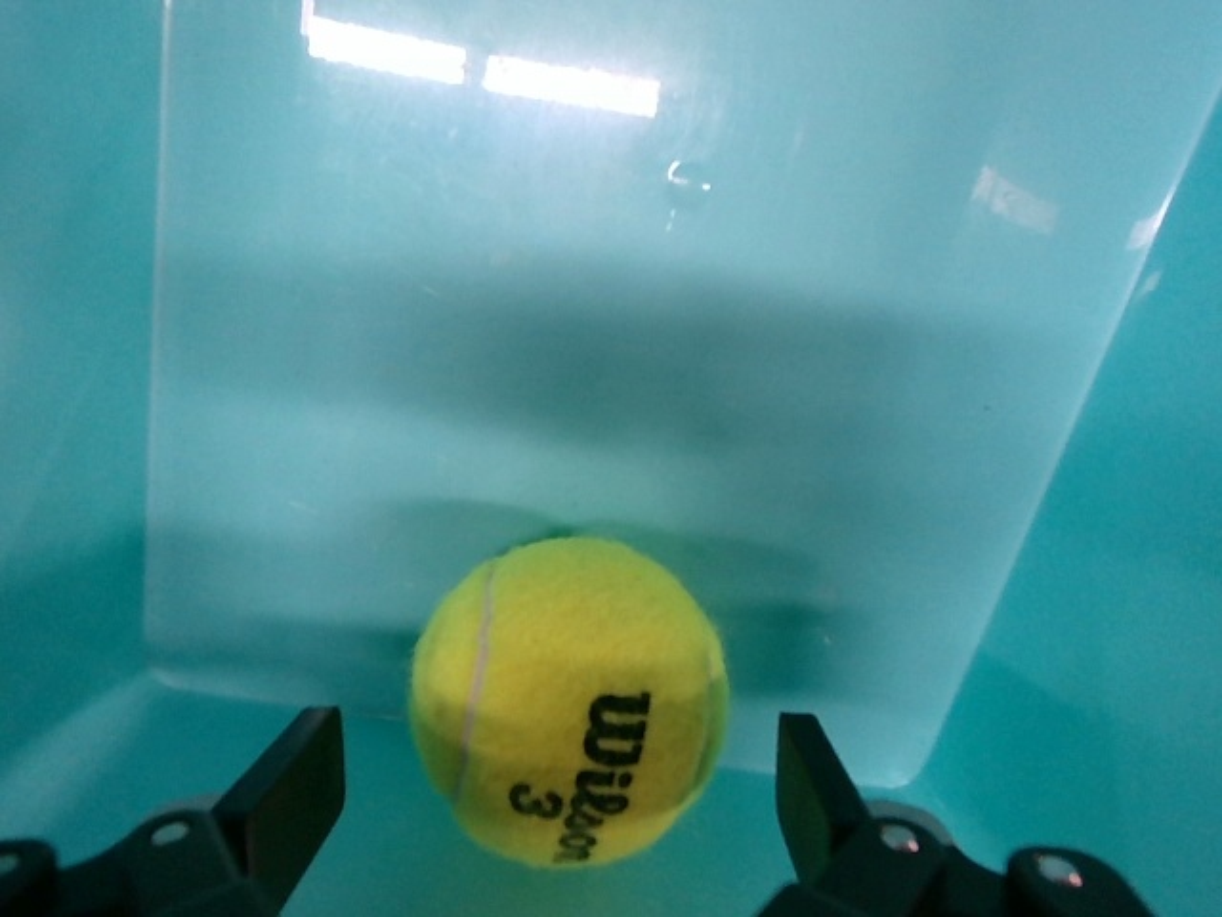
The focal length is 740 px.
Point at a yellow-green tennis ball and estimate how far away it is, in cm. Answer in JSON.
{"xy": [569, 692], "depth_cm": 14.0}
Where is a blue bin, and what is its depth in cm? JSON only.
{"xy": [812, 300], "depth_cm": 17.3}
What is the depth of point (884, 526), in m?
0.194
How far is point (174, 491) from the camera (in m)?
0.177
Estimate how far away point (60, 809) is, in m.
0.154
